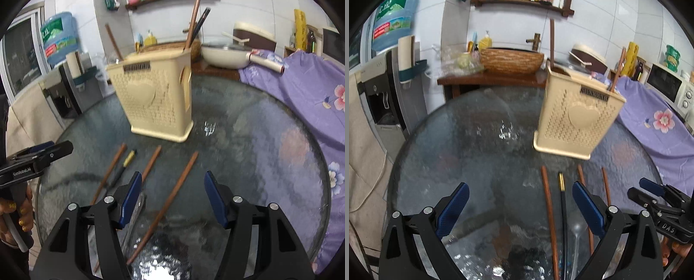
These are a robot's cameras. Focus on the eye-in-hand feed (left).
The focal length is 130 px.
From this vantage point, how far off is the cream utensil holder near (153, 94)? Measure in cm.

19.7 centimeters from the camera.

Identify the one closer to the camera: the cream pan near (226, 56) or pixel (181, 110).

Pixel (181, 110).

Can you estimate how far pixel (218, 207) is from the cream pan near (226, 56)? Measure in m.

Just about 0.639 meters.

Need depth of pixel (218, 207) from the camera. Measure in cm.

It's 7.5 centimeters away.

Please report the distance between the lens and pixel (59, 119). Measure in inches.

The camera is 31.8 inches from pixel (59, 119).

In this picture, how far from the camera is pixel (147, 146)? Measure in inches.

It's 10.0 inches away.

